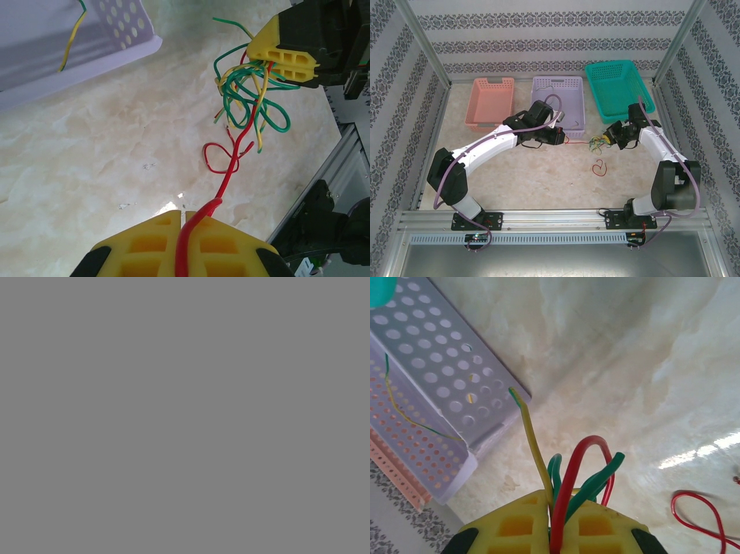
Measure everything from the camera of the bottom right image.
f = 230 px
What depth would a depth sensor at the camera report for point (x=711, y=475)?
About 15.5 cm
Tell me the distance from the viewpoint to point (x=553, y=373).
About 19.1 cm
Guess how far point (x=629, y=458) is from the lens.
About 19.0 cm
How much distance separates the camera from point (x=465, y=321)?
About 22.1 cm
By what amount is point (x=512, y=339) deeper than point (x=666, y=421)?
About 4.4 cm
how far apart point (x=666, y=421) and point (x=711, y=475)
About 4.9 cm
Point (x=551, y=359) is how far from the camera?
About 18.5 cm
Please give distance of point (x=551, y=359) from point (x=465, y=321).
About 10.5 cm
